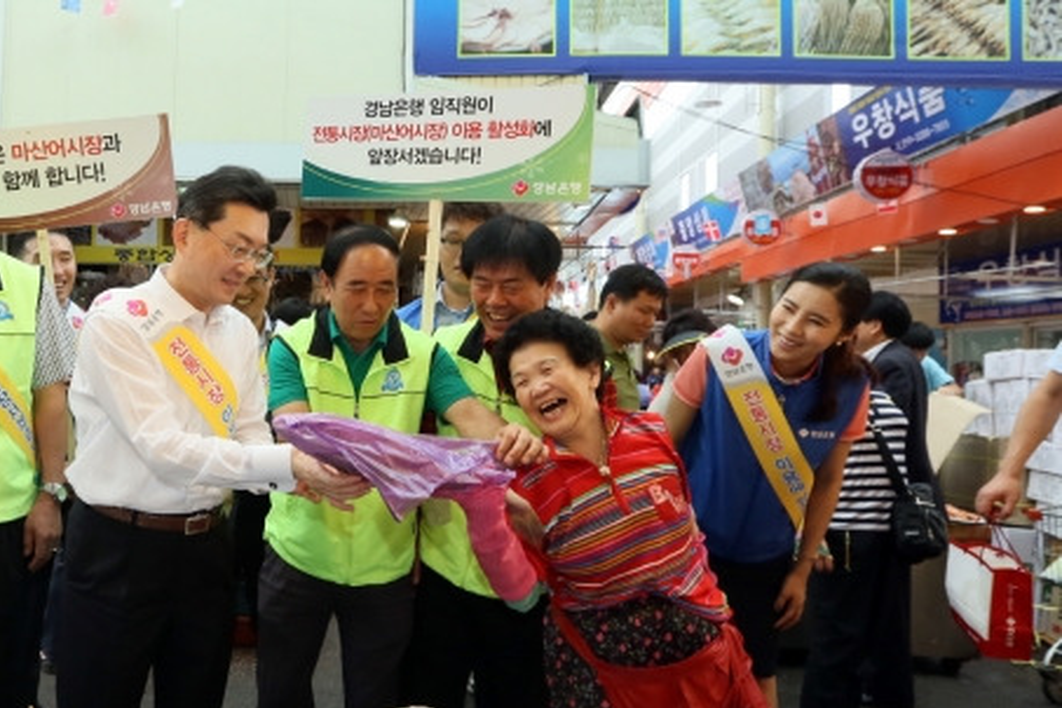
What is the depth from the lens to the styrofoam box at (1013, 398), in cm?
714.8
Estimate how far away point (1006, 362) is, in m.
7.29
